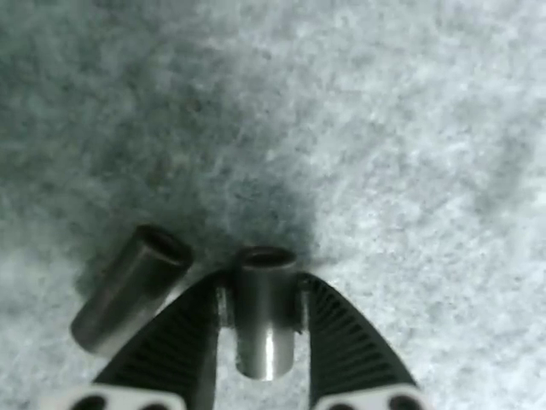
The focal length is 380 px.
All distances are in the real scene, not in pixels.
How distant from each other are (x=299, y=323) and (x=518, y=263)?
0.235ft

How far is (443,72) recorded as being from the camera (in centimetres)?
10.6

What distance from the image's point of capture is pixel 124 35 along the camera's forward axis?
0.324 ft

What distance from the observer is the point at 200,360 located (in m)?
0.087

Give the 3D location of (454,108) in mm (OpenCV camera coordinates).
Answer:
(48, -27, 108)

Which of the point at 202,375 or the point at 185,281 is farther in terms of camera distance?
the point at 185,281

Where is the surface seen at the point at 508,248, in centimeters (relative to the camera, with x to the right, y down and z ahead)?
(7.0, 1.3, 11.9)

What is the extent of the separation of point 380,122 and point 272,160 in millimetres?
32

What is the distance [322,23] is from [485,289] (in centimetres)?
9.4

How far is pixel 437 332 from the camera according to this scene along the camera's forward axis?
0.126 m

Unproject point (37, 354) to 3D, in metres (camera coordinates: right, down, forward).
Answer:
(-0.077, 0.047, 0.120)

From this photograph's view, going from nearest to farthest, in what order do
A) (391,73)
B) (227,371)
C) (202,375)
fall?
(202,375)
(391,73)
(227,371)

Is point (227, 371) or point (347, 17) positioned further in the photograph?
point (227, 371)

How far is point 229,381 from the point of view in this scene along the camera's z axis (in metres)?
0.127

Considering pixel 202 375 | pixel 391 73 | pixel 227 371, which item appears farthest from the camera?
pixel 227 371

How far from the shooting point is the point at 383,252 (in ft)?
0.386

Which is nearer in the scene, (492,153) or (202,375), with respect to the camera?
(202,375)

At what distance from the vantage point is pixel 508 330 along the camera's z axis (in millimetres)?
127

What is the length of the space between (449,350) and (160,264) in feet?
0.317

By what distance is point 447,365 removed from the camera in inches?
5.08

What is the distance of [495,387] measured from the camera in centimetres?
13.2

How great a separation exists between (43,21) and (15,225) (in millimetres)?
56
